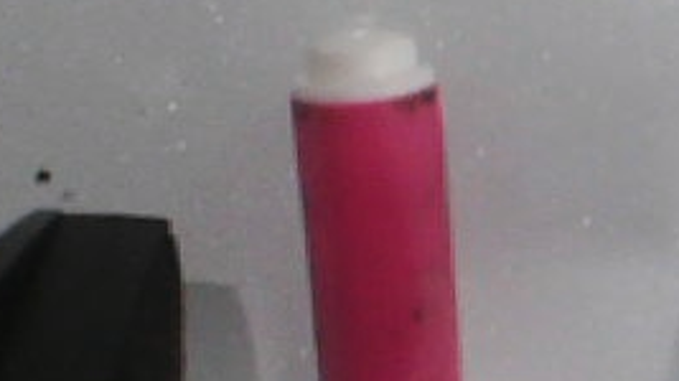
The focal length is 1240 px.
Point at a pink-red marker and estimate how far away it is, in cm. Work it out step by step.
Pixel: (380, 367)
Endpoints: (319, 369), (461, 358)
Apparent size = sqrt((461 - 319)**2 + (369 - 358)**2) = 142 px
Physical size ~ 1.6 cm
Depth = focal length * physical size / apparent size = 1240 * 1.6 / 142 = 14.0 cm
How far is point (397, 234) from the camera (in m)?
0.14
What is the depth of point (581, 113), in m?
0.14
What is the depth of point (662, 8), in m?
0.14
